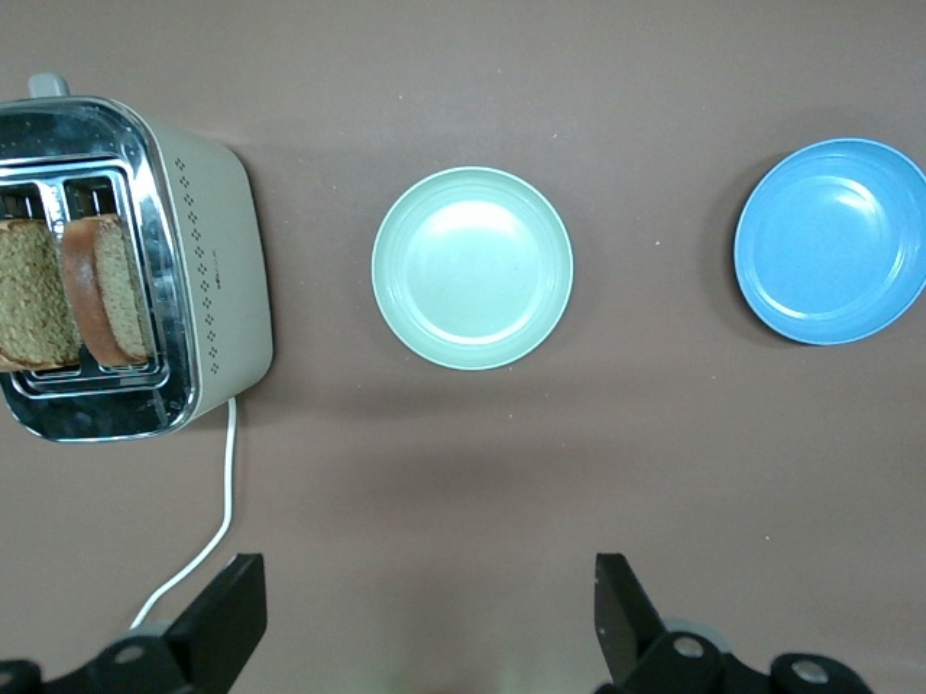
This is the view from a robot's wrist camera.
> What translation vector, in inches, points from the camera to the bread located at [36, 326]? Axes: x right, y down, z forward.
(-12.3, -0.8, 15.8)
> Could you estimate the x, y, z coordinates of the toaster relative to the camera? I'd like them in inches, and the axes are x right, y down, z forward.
(-10.6, -5.4, 15.2)
